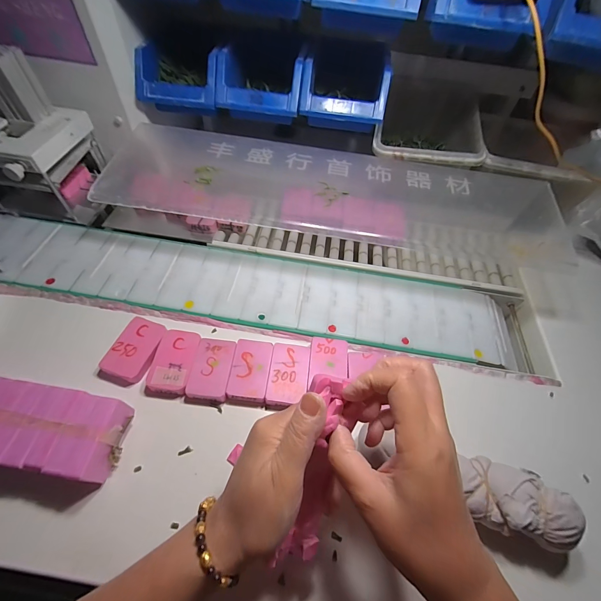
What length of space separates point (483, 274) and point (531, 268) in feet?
0.277

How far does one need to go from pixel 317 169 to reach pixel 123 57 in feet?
1.037

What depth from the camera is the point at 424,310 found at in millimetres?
426

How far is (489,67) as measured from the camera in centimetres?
51.1

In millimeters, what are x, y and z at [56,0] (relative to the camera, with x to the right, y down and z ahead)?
(-301, -370, 377)

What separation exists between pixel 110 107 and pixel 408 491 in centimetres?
61.6

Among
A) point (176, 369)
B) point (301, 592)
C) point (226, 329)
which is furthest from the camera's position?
point (226, 329)

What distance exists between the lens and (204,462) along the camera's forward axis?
30.9 cm

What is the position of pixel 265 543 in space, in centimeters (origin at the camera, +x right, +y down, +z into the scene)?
(-2.1, 14.7, 18.5)

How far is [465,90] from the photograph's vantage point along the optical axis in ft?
1.767

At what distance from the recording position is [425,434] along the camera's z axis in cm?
17.9

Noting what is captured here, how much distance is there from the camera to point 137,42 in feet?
1.452

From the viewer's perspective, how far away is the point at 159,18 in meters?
0.443

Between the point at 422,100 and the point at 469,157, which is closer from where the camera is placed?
the point at 469,157

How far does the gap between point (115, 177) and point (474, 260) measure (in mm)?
552

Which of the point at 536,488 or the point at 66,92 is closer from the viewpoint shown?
the point at 536,488

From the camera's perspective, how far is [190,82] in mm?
510

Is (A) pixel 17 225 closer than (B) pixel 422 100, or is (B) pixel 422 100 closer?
(A) pixel 17 225

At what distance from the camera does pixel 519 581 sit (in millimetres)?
275

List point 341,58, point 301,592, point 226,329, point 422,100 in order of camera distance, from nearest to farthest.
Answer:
point 301,592 → point 226,329 → point 341,58 → point 422,100

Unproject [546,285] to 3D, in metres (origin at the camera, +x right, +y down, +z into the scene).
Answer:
(0.388, -0.024, 0.481)

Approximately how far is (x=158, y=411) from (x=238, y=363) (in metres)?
0.098

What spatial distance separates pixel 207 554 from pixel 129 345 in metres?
0.241
